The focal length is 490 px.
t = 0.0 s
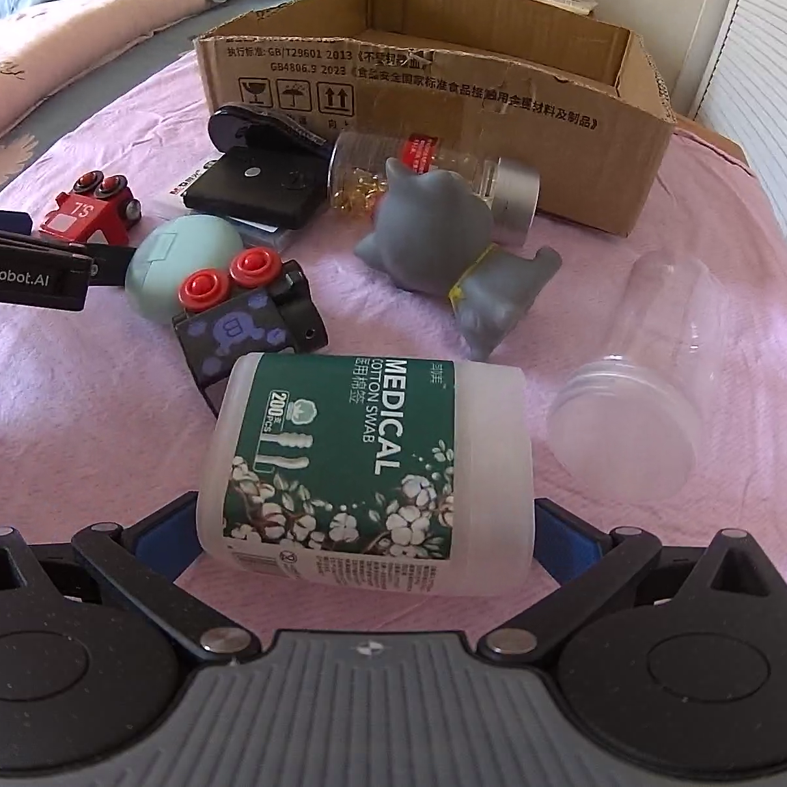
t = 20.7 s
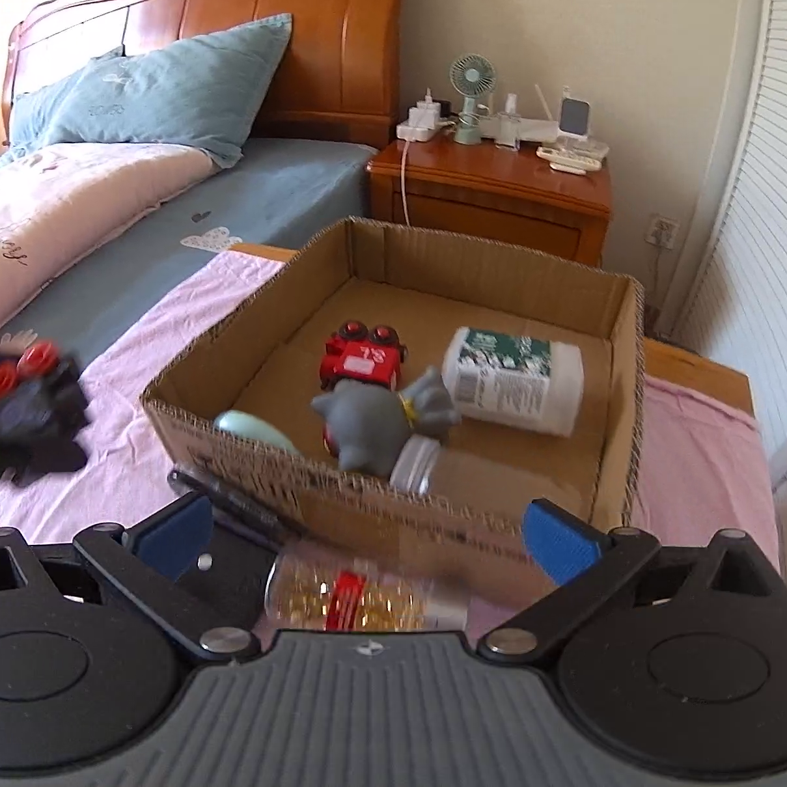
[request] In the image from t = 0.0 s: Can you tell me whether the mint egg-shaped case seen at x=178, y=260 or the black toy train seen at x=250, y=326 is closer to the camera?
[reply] The black toy train
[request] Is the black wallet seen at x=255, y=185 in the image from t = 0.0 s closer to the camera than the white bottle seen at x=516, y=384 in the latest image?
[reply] Yep
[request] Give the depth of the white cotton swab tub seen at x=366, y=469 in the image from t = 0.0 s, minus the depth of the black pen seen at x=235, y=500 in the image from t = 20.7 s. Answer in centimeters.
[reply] -13.6 centimeters
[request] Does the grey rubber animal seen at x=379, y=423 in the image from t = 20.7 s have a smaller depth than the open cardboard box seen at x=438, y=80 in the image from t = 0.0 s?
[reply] Nope
